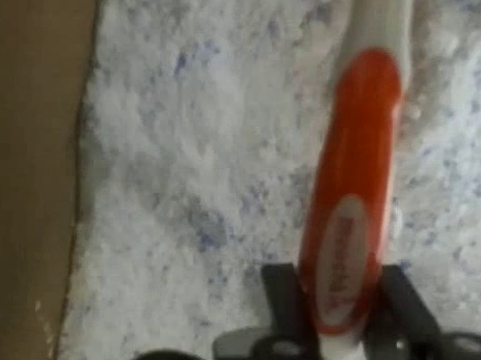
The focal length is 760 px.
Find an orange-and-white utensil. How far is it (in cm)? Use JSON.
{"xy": [352, 185], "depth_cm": 14.8}
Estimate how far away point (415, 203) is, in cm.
18.7
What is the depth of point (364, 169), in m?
0.148
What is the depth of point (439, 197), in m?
0.187
